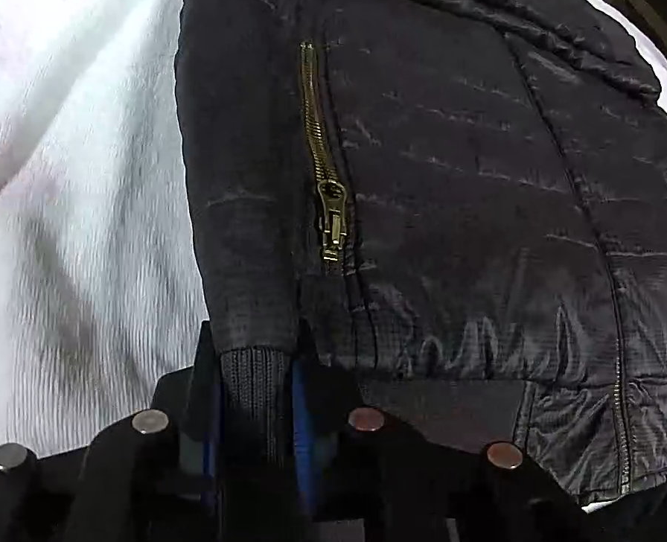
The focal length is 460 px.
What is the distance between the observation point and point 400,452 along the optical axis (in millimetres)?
78

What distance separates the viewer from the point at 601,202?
26.3cm

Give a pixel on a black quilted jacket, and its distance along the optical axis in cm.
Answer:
(458, 152), 23.6 cm

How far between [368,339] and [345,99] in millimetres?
128

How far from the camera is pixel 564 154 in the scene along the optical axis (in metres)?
0.276

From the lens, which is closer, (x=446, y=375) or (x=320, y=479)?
(x=320, y=479)

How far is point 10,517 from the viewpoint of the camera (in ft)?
0.162

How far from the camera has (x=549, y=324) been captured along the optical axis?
20.2cm

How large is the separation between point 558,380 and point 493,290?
5.5cm

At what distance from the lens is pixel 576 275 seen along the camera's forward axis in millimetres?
218

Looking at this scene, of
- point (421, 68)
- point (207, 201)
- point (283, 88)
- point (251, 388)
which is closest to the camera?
point (251, 388)

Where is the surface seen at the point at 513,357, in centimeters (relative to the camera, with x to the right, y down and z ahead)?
(8.1, 4.0, 19.2)

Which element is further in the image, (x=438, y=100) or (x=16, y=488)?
(x=438, y=100)

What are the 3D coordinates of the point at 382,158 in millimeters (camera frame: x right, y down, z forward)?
(25, -54, 219)

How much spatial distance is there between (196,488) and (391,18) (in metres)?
0.321

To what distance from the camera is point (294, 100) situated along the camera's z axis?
0.213 m

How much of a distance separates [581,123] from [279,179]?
27.1 centimetres

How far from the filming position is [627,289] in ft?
0.729
